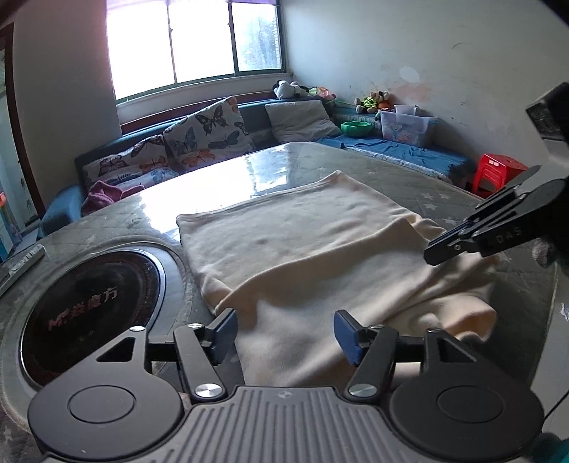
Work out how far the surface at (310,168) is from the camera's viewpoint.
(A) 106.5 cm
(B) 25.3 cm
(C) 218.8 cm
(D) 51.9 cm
D
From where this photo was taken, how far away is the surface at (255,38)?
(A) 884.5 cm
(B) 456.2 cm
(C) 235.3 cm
C
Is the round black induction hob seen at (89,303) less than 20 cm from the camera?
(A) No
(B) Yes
A
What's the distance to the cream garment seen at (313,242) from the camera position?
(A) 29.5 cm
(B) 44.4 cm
A
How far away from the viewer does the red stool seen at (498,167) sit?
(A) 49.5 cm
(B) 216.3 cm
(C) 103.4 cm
C
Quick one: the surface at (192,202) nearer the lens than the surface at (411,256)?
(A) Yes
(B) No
B
